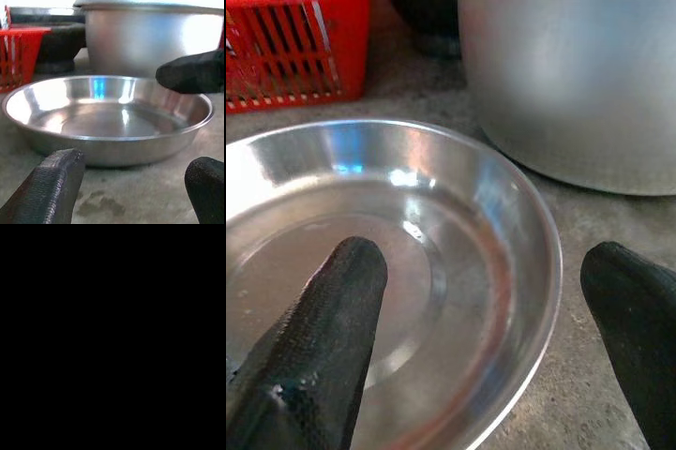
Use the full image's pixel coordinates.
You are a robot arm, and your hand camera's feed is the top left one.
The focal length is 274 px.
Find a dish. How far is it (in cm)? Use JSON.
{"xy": [102, 118], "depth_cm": 29.1}
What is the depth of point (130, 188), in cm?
18.4
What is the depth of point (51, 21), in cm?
64.2
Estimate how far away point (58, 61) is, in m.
0.53
